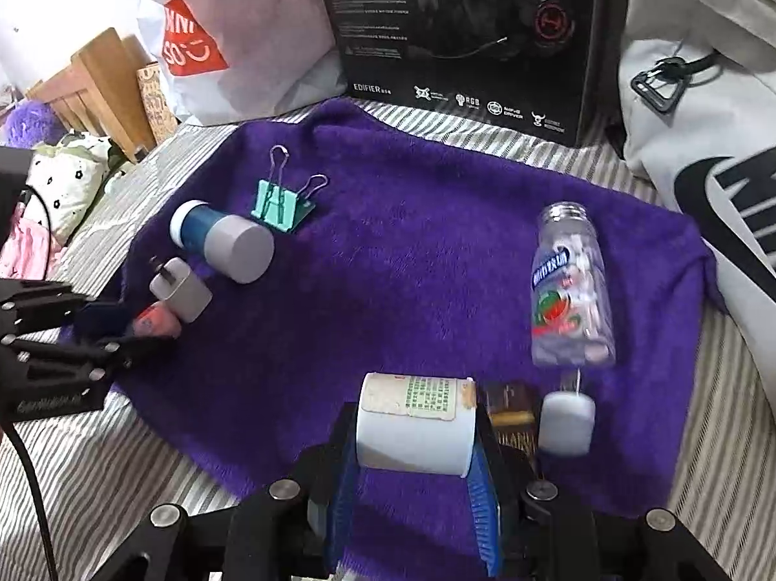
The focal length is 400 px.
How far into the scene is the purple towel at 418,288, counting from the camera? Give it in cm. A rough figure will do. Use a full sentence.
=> From the lens, the purple towel at 418,288 is about 21 cm away.
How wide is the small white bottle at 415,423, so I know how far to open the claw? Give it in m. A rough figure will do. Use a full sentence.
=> A grasp on the small white bottle at 415,423 requires a jaw opening of about 0.03 m.
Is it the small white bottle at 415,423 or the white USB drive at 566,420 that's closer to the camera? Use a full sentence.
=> Measured from the camera, the closer of the small white bottle at 415,423 and the white USB drive at 566,420 is the small white bottle.
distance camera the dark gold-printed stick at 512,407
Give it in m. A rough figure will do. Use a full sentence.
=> Along the camera's viewing axis, the dark gold-printed stick at 512,407 is 0.16 m out.
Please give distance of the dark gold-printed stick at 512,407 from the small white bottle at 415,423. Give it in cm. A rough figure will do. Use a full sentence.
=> Measured in 3D, the distance from the dark gold-printed stick at 512,407 to the small white bottle at 415,423 is 8 cm.
